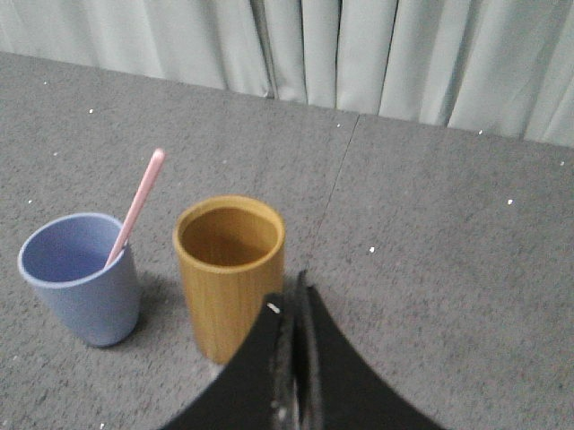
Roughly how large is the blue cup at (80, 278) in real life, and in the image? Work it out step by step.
True size: about 11.6 cm
Opposite edges: (60, 218), (103, 346)
Size in pixels = sqrt((103 - 60)^2 + (346 - 218)^2) = 135 px
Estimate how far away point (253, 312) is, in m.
0.317
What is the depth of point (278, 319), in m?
0.096
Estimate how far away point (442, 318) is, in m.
0.427
